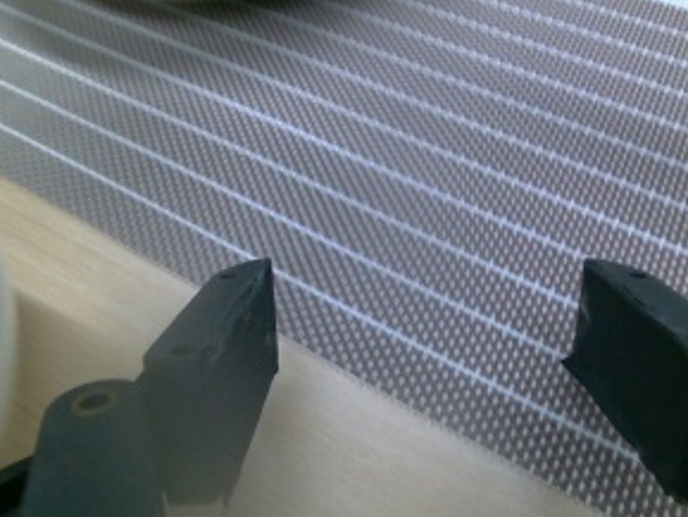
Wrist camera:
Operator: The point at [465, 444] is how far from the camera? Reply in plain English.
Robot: The camera sees the point at [465, 444] at a depth of 10.2 cm.
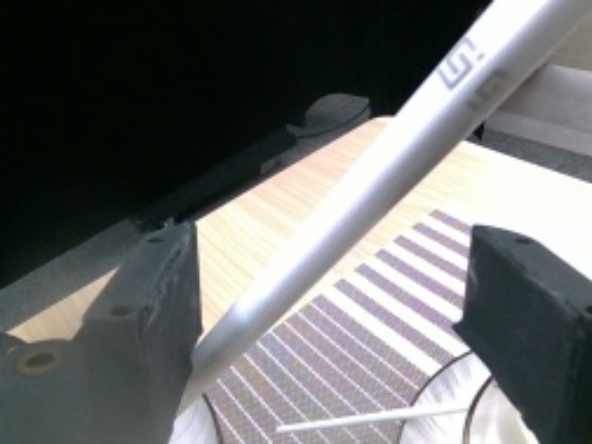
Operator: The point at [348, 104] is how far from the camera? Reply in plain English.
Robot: The camera sees the point at [348, 104] at a depth of 182.7 cm.
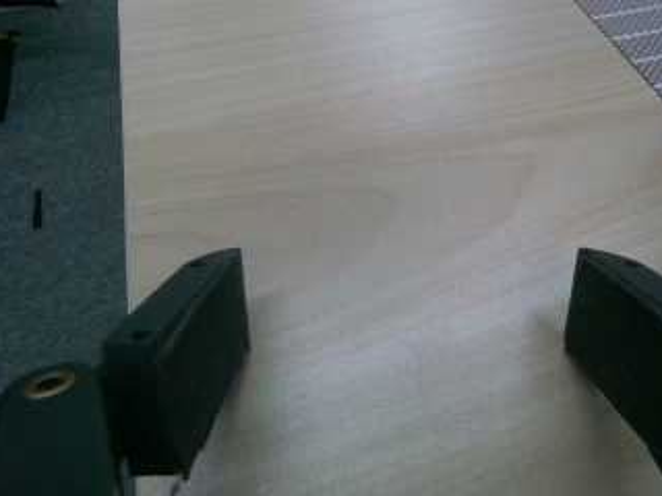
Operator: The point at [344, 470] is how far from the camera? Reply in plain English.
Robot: The camera sees the point at [344, 470] at a depth of 9.1 cm.
